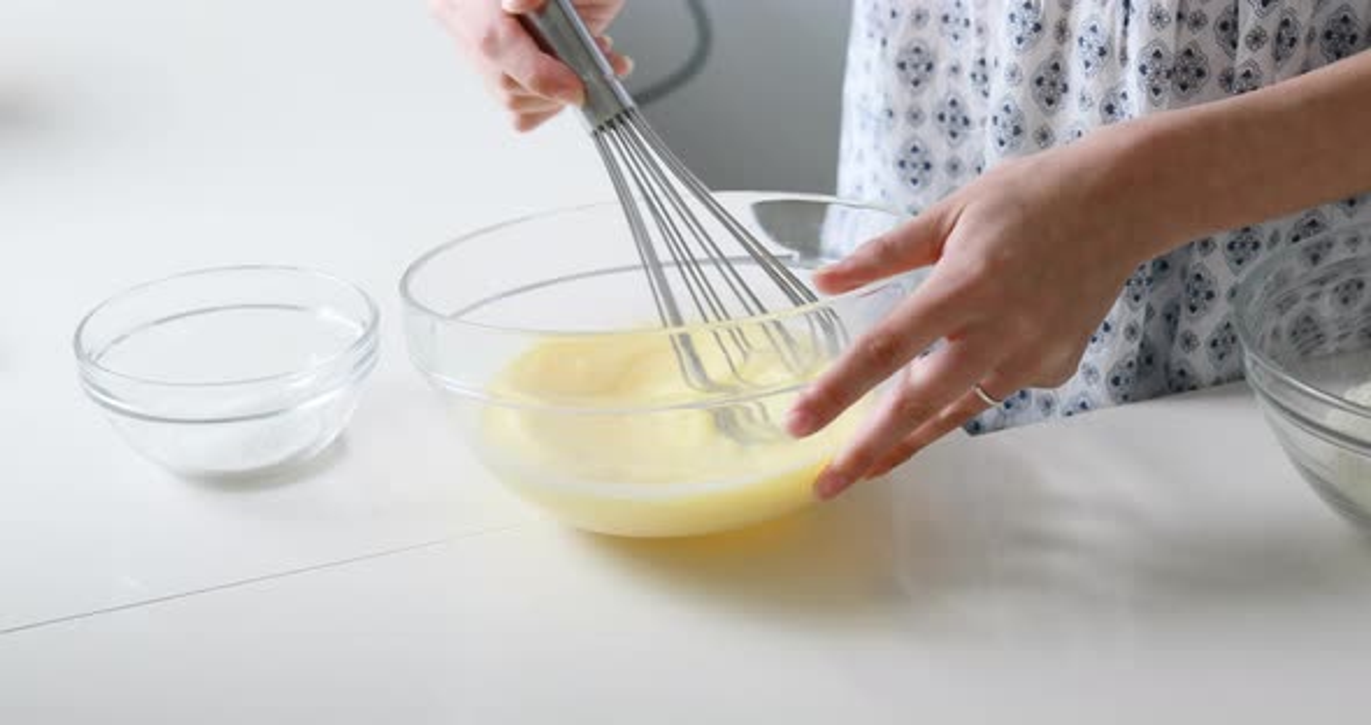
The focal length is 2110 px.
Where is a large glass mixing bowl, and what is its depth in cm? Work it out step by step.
Position in the image: (621, 370)
Opposite edges: (412, 356), (863, 403)
Size in pixels = √((863 − 412)² + (403 − 356)²) = 453 px
True size ≈ 20.0 cm
Depth = focal length × true size / size in pixels = 2110 × 20.0 / 453 = 93.2 cm
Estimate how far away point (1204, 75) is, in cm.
105.5
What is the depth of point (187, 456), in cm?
101.2
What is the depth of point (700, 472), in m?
0.912
